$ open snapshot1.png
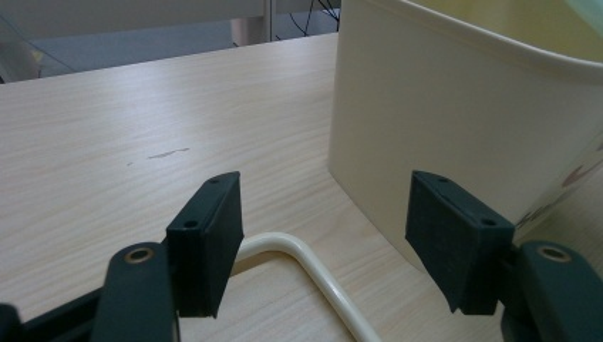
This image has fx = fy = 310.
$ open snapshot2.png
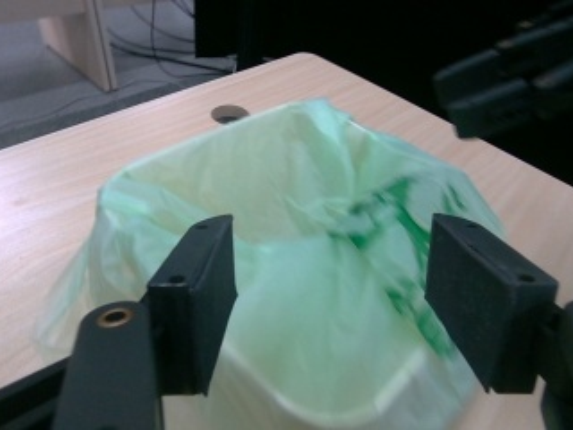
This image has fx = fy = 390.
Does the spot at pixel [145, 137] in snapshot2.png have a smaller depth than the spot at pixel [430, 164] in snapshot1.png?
No.
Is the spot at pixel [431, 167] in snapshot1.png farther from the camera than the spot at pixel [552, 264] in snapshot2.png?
No.
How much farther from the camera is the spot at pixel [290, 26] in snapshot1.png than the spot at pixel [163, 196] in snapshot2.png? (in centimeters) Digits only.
199.9
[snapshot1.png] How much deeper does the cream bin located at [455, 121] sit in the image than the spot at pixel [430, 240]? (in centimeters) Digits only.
5.2
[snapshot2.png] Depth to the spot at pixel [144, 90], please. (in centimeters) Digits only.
172.5
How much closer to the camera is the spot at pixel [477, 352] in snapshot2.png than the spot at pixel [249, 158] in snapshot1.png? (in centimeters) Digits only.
19.6
